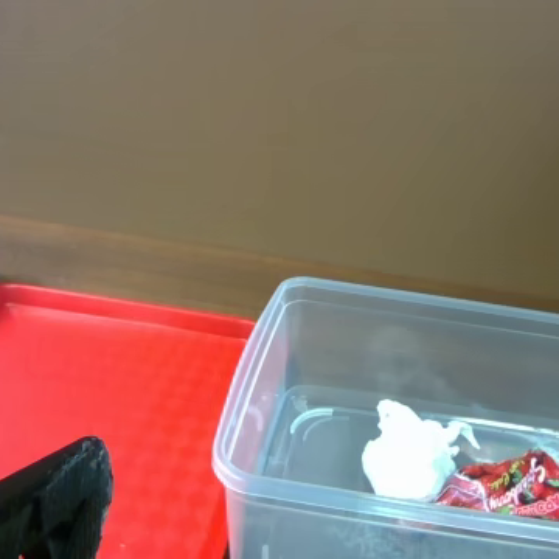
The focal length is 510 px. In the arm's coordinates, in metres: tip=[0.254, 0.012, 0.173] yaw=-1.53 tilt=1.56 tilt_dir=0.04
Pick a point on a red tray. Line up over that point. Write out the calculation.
Red tray: at (20, 367)
Where the gripper would land: below the image
Gap right in the image ≈ -0.227 m
Gap up in the image ≈ 0.236 m
Image right, in the arm's axes = (cos(yaw), sin(yaw)) = (cos(-1.53), sin(-1.53)) = (0.041, -0.999)
Image up, in the arm's axes = (-sin(yaw), cos(yaw)) = (0.999, 0.041)
Move = gap right × image right + gap up × image up = -0.227 × (0.041, -0.999) + 0.236 × (0.999, 0.041) = (0.226, 0.236) m
Target = tip + move = (0.254, 0.012) + (0.226, 0.236) = (0.480, 0.248) m
Distance to move = √(0.226² + 0.236²) = 0.327 m
Lined up to begin with (within 0.02 m)? 0.327 ≥ 0.02, so no
